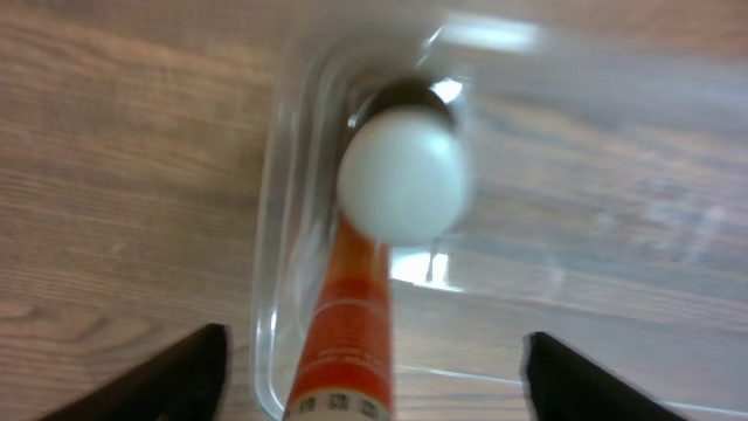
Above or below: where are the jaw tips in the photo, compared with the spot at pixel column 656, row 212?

Below

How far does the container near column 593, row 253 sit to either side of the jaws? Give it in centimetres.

Right: 12.4 cm

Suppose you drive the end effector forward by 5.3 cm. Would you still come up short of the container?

Yes

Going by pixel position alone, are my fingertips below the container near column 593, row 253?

Yes

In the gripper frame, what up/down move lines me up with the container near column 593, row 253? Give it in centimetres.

Down: 4.3 cm

